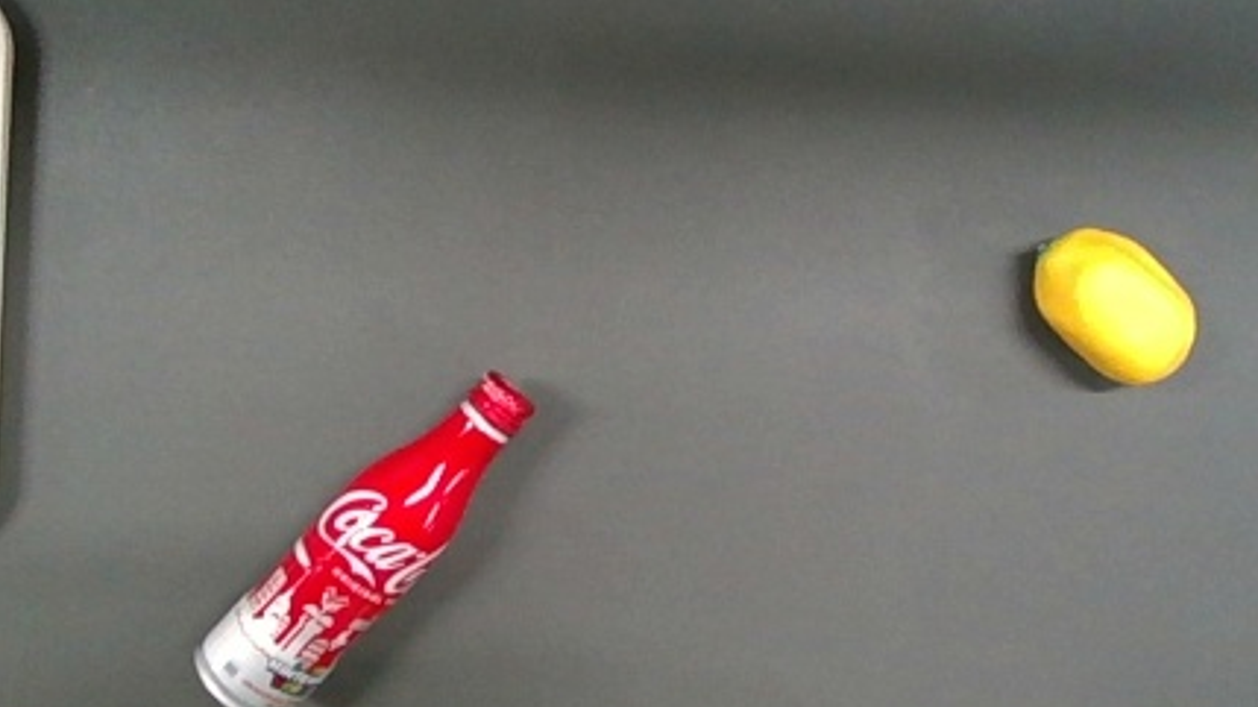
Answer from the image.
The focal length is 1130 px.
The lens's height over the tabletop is 546 mm.
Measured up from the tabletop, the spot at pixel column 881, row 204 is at 0 mm.
